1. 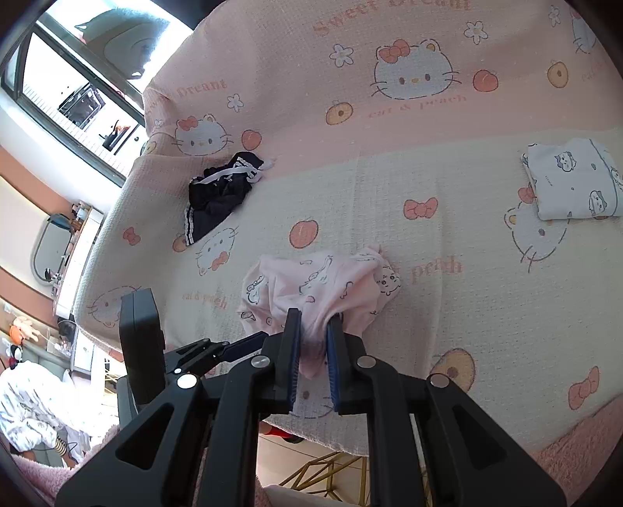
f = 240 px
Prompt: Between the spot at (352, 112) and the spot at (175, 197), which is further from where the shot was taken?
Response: The spot at (175, 197)

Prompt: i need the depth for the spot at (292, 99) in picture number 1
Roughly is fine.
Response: 459 millimeters

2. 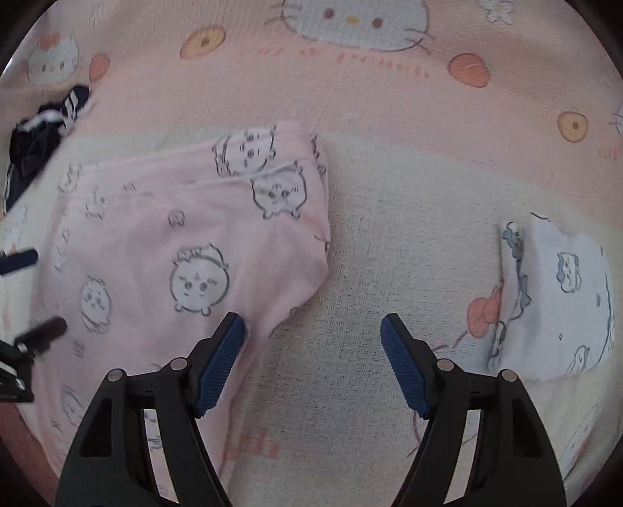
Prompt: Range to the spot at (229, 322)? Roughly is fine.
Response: 101 millimeters

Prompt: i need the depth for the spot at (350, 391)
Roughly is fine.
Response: 107 millimeters

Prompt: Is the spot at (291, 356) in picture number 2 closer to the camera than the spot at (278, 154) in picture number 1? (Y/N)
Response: Y

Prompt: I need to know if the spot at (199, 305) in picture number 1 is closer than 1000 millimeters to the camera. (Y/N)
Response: Y

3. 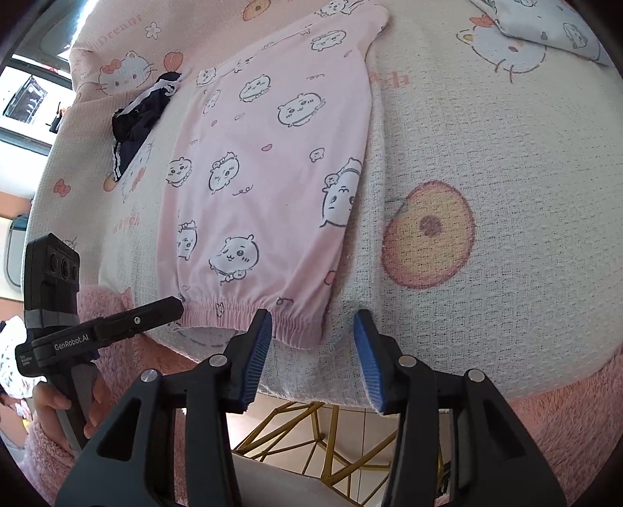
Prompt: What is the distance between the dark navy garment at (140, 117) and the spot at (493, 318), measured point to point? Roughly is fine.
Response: 625 millimeters

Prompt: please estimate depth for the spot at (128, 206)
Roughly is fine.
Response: 338 millimeters

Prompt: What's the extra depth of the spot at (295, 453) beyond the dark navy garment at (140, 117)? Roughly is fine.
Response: 531 millimeters

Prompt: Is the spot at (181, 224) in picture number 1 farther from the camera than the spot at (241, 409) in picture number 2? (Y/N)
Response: Y

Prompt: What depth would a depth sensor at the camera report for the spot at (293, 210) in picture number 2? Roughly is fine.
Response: 127 millimeters

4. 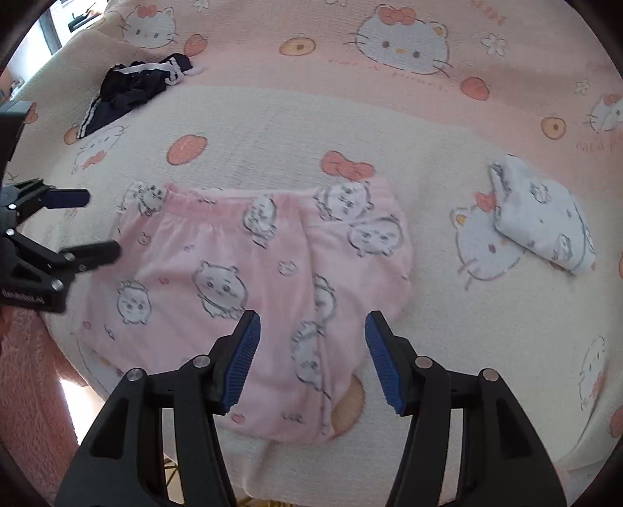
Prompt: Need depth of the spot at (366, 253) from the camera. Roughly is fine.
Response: 162 millimeters

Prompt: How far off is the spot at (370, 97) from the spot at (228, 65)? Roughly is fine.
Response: 243 millimeters

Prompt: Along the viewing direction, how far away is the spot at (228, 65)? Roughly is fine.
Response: 285 millimeters

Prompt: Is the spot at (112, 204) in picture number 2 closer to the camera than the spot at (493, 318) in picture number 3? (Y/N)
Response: N

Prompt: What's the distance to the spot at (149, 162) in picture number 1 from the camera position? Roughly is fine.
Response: 498 millimeters

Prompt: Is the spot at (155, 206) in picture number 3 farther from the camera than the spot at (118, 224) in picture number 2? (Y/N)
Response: Y

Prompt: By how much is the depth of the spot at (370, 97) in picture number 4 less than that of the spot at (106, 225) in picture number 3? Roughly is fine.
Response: 159 millimeters

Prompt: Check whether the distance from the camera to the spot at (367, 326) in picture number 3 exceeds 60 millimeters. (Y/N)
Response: Y

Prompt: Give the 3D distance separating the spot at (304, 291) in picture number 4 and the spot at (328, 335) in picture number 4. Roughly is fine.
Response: 32 millimeters

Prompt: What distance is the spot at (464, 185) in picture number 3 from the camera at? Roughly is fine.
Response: 109 millimeters

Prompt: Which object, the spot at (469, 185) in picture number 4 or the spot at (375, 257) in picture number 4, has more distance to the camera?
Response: The spot at (469, 185) in picture number 4

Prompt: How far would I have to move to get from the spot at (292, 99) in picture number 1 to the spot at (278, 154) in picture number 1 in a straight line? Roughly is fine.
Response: 142 millimeters

